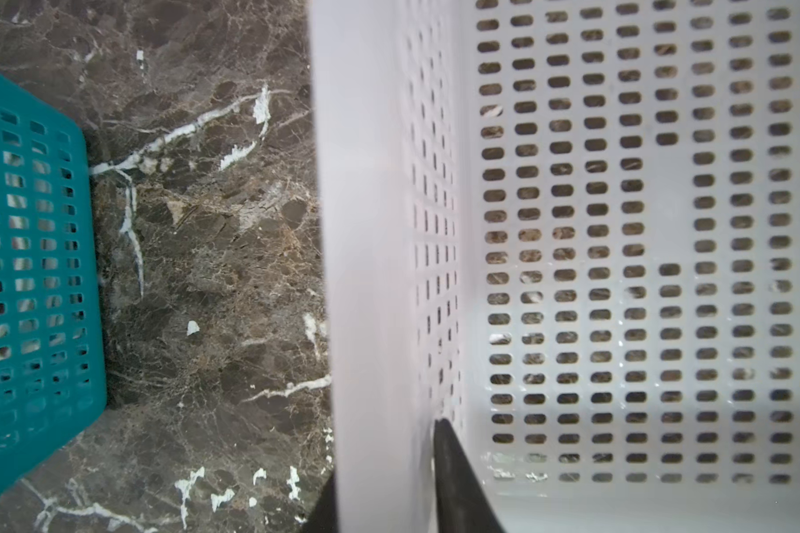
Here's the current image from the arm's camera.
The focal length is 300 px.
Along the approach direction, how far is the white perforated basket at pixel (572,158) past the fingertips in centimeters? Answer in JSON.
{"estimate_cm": 9.9}
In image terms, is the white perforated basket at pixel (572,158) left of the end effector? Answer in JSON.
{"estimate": false}
